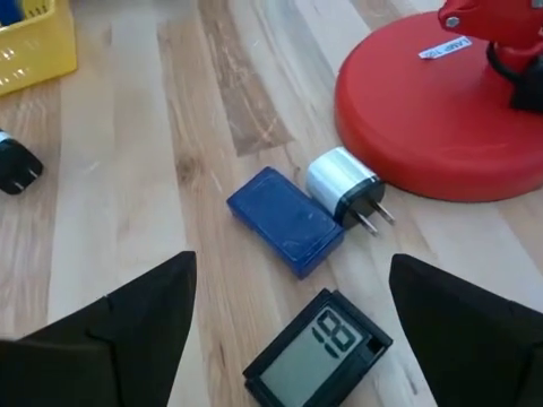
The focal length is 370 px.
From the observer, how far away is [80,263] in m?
0.22

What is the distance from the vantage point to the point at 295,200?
20.8cm

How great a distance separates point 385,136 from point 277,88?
0.342ft

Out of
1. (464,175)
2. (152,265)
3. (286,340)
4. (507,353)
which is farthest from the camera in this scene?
(152,265)

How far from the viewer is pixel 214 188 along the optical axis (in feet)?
0.79

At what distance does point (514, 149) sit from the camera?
0.20m

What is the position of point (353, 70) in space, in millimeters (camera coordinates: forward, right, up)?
(242, 53, 86)

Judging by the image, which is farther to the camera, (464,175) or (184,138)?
(184,138)

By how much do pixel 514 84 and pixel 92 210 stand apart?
0.26 metres

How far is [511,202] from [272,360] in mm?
156

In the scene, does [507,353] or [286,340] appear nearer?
[507,353]

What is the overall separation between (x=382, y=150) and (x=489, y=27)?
81 millimetres

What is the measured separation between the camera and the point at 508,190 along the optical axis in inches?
7.91

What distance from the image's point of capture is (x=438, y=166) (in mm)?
199

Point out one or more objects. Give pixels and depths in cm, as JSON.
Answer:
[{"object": "blue case", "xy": [284, 221], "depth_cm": 20.2}]

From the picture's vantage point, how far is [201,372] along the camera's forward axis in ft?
0.59

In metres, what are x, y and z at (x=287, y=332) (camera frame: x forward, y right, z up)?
(0.175, 0.008, -0.062)

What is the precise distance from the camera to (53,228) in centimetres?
24.0
